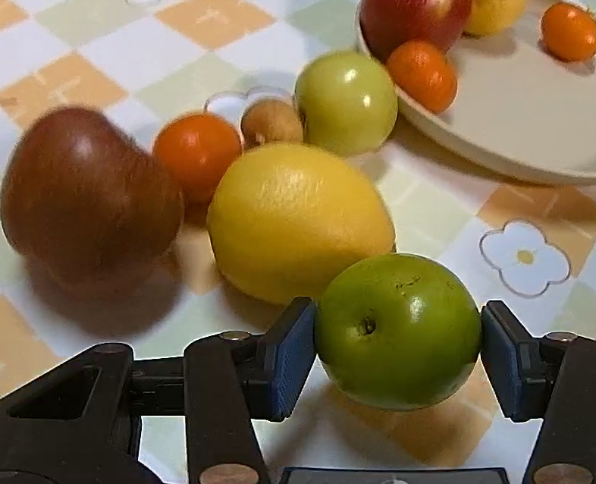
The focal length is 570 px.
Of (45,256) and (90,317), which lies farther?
(90,317)

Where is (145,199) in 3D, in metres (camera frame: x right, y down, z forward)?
(-0.048, -0.012, 0.173)

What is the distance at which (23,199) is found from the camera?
0.165 meters

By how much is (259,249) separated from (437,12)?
16.2 cm

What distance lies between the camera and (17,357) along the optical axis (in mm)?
183

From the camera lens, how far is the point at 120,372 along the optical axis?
0.094 metres

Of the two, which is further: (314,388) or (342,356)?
(314,388)

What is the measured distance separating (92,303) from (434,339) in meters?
0.129

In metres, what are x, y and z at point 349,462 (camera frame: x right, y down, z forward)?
(0.014, 0.072, 0.176)

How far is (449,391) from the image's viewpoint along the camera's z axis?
0.136 metres

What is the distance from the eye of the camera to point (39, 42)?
286 mm

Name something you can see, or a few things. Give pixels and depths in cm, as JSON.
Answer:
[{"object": "round green apple", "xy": [399, 331], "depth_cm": 13.0}]

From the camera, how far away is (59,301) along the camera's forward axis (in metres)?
0.198

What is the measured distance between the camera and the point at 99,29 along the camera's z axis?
0.299m

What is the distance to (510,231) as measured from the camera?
0.792 feet

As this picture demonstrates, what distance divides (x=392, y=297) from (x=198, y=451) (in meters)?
0.071

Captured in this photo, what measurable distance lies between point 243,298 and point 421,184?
0.099 metres

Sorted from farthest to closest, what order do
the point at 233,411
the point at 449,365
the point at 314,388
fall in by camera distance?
the point at 314,388, the point at 449,365, the point at 233,411
